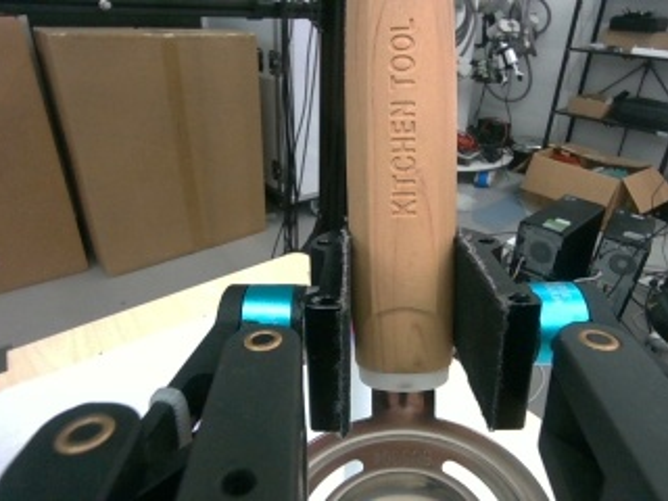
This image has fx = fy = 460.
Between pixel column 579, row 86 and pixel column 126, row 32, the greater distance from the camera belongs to pixel column 579, row 86.
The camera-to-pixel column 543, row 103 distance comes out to 308 centimeters.
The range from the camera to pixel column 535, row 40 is 301 centimeters.
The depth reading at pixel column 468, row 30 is 279 centimeters.
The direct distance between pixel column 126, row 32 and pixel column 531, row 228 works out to 159 centimeters.
